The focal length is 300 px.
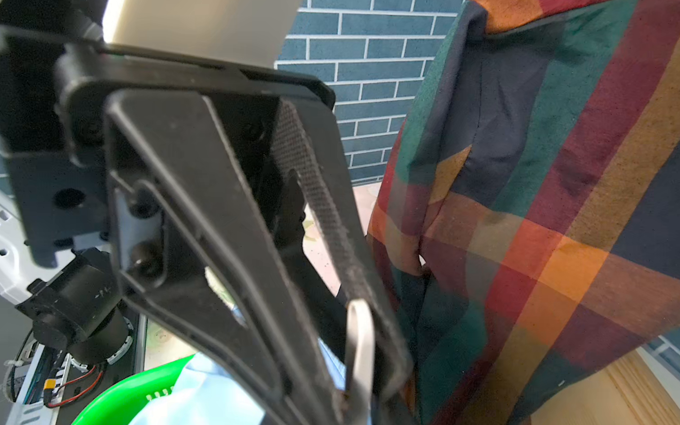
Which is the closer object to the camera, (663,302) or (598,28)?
(598,28)

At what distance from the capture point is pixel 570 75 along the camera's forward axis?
8.79 inches

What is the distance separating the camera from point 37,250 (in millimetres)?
81

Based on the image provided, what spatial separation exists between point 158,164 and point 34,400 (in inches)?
19.04

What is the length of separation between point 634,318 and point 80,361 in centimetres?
57.4

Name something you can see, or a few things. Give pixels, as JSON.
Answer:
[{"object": "pale clothespin", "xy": [358, 349]}]

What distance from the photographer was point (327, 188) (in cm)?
8.2

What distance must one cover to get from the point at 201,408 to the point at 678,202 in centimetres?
38.8

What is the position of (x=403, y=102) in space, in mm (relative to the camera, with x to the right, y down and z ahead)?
(149, -242, 713)

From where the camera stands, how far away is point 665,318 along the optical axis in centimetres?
24.8

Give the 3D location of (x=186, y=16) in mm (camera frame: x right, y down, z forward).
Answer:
(-42, -50, 81)

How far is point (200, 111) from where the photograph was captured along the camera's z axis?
0.234ft

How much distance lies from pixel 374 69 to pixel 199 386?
1.969ft

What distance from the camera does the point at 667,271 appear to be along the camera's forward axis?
0.248 meters

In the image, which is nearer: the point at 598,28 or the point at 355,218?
the point at 355,218

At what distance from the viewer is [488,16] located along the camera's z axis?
0.691 ft

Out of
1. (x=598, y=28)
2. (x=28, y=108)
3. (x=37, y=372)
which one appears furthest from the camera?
(x=37, y=372)

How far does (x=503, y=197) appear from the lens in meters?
0.281
